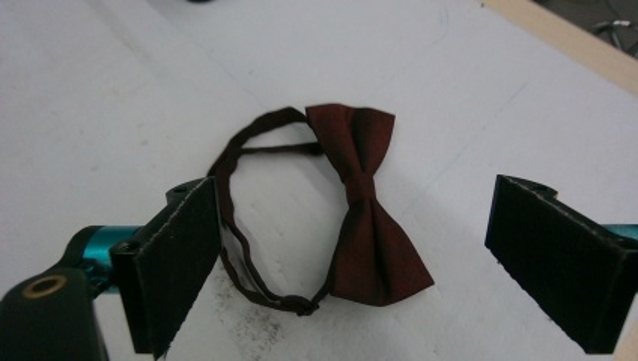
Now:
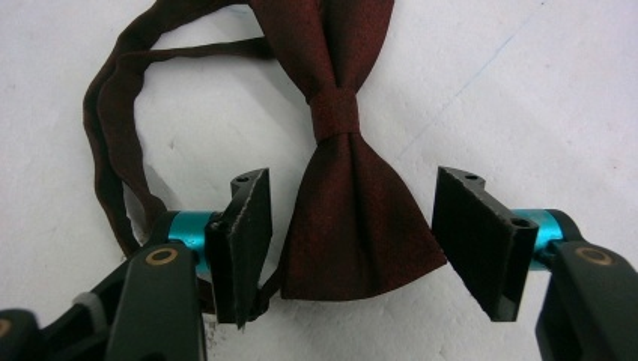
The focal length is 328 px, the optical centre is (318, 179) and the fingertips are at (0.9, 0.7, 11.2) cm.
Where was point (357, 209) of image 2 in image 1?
[376, 244]
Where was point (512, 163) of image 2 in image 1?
[472, 223]
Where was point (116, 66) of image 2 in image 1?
[227, 156]
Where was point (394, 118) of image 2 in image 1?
[397, 192]
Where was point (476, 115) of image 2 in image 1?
[447, 192]
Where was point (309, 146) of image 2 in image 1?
[343, 209]
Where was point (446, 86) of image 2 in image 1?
[428, 174]
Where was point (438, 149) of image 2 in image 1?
[425, 213]
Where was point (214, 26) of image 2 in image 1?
[282, 134]
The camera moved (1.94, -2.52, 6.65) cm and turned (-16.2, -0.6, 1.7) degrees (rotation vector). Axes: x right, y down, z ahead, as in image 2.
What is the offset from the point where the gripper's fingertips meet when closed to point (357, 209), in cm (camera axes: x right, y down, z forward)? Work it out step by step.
Match in image 1: (376, 244)
Lens distortion: small
Without the rotation = (376, 244) rotated by (16.2, 0.6, -1.7) degrees = (379, 149)
Shift in y = 149 - 209 = -60 px
Pixels from centre = 149 - 179 = -30 px
Depth = (focal length × move down - pixels from centre × move ahead) / shift = (328 × (-2.52) - (-30) × 6.65) / (-60) = (-826.56 - (-199.5)) / (-60) = -627.06 / (-60) = 10.5 cm
Right of the camera = (x - centre x) × depth / focal length = (357 - 318) × 10.5 / 328 = 1.2 cm
Down from the camera = (y - centre y) × depth / focal length = (209 - 179) × 10.5 / 328 = 1.0 cm
From the fingertips = (right, down, depth) - fingertips = (1.2, 1.0, 10.5) - (0.9, 0.7, 11.2) = (0.3, 0.3, -0.7) cm
Is that point where the fingertips would close? yes
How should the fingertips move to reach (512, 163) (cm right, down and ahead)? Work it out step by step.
Match in image 1: (472, 223)
Lens distortion: small
Without the rotation = (472, 223) rotated by (16.2, 0.6, -1.7) degrees = (477, 125)
Shift in y = 125 - 163 = -38 px
Pixels from centre = 125 - 179 = -54 px
Depth = (focal length × move down - pixels from centre × move ahead) / shift = (328 × (-2.52) - (-54) × 6.65) / (-38) = (-826.56 - (-359.1)) / (-38) = -467.46 / (-38) = 12.3 cm
Right of the camera = (x - centre x) × depth / focal length = (512 - 318) × 12.3 / 328 = 7.3 cm
Down from the camera = (y - centre y) × depth / focal length = (163 - 179) × 12.3 / 328 = -0.6 cm
From the fingertips = (right, down, depth) - fingertips = (7.3, -0.6, 12.3) - (0.9, 0.7, 11.2) = (6.4, -1.3, 1.1) cm
Is that point where the fingertips would close? no
